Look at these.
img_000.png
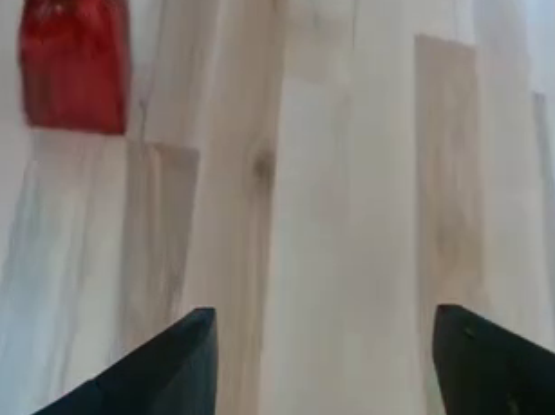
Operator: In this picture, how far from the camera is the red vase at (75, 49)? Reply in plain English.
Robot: The camera is 26.4 cm from the red vase at (75, 49).
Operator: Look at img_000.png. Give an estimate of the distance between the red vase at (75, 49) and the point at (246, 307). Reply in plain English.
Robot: About 15.1 cm, straight-line.
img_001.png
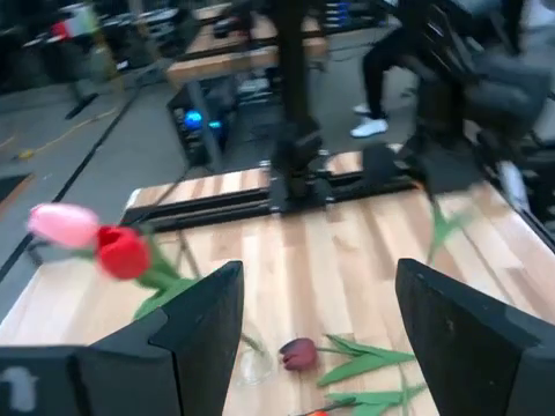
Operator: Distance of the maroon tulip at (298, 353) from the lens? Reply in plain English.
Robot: I'd say 46.1 cm.
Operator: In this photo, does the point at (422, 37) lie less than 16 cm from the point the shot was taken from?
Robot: No.
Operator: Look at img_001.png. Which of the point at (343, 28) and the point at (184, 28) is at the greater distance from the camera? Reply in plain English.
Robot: The point at (184, 28) sits farther back.
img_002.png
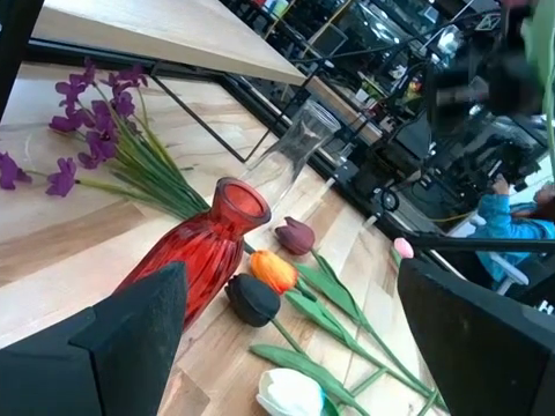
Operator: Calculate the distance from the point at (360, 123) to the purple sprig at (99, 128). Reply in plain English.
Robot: ~175.5 cm
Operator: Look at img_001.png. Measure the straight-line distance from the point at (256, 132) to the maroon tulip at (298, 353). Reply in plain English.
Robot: Roughly 236.9 cm in a straight line.
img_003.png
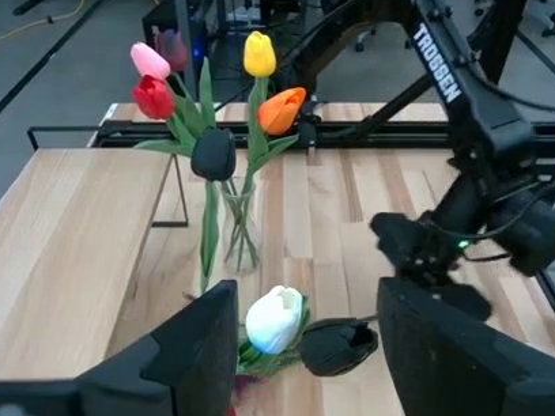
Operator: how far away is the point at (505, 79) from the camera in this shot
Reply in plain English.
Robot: Roughly 311.8 cm from the viewpoint.
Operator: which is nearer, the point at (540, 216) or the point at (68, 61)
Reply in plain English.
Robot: The point at (540, 216), I think.
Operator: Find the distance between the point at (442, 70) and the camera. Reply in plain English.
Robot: The depth is 49.9 cm.
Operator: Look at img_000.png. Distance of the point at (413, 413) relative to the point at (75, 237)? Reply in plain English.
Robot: About 20.1 cm, straight-line.
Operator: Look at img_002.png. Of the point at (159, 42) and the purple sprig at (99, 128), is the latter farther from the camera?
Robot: Yes.
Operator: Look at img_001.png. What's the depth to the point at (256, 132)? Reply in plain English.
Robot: It's roughly 270.9 cm from the lens.
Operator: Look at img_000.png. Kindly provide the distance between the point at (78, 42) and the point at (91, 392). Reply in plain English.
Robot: Just about 22.2 cm.
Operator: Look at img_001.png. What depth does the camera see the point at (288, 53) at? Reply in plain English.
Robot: It's roughly 55.9 cm from the lens.
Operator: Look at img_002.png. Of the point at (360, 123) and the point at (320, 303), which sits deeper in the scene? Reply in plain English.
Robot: The point at (360, 123), by depth.
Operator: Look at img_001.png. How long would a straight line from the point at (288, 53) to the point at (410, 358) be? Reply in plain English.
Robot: Around 45.5 cm, point to point.
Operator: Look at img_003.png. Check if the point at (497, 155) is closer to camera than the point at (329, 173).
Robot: Yes.
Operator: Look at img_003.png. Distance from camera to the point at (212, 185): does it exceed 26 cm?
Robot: Yes.
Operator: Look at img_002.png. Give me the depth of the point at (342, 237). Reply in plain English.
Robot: 57.9 cm from the camera.
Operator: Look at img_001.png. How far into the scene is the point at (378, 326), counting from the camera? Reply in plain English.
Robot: Estimated at 50.4 cm.
